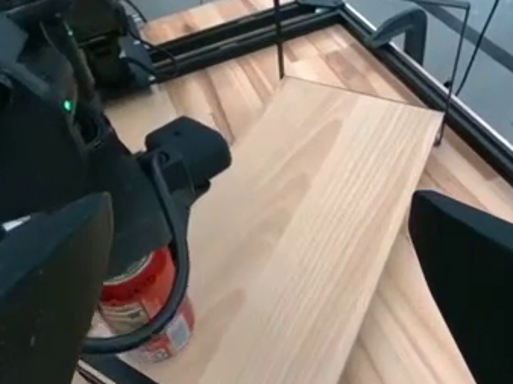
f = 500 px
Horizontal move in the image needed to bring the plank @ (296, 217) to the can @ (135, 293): left.
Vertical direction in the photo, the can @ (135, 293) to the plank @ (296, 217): up.
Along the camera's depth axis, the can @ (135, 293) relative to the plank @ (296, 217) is closer.
